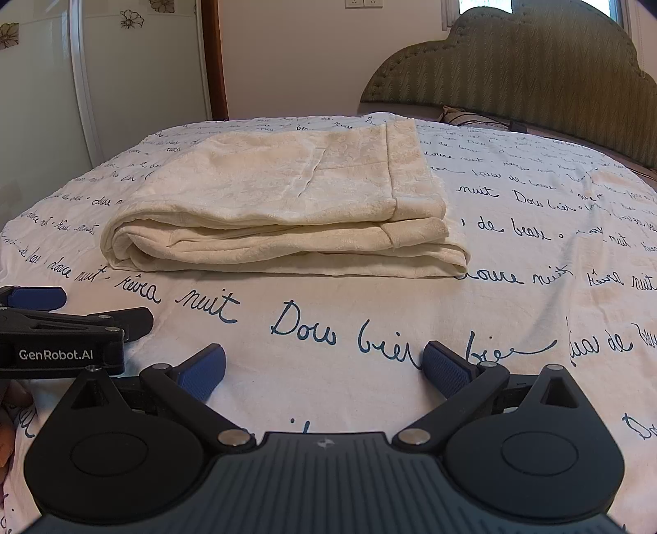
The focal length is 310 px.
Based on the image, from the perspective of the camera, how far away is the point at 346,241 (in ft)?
0.56

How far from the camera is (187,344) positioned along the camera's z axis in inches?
5.76

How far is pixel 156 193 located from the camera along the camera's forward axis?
21.6 cm

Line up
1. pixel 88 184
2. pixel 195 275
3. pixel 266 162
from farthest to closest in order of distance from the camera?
pixel 88 184
pixel 266 162
pixel 195 275

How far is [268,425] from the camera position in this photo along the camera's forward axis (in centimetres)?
11.2

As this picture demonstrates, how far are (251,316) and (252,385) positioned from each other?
0.04m

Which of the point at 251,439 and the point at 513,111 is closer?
the point at 251,439

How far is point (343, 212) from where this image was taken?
0.578 feet

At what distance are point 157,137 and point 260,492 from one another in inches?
31.59

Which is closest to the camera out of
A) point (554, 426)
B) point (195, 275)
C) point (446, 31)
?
point (554, 426)

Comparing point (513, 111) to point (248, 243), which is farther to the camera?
point (513, 111)

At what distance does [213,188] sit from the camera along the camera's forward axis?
23.1 centimetres

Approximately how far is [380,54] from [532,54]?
0.71 metres

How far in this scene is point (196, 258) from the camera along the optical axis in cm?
17.0

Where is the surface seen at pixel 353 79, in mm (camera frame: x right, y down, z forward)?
(123, -903, 1203)

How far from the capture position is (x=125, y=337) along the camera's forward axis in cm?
13.7

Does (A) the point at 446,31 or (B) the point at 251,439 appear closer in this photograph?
(B) the point at 251,439

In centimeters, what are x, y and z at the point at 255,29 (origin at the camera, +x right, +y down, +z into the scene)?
(-34.7, -120.6, 111.5)

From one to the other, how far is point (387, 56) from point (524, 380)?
1.45 m

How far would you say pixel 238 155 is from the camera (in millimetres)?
276

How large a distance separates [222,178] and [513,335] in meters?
0.25

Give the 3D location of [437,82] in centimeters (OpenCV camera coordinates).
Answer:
(48.5, -85.0, 108.8)

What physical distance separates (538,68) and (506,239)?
4.527ft
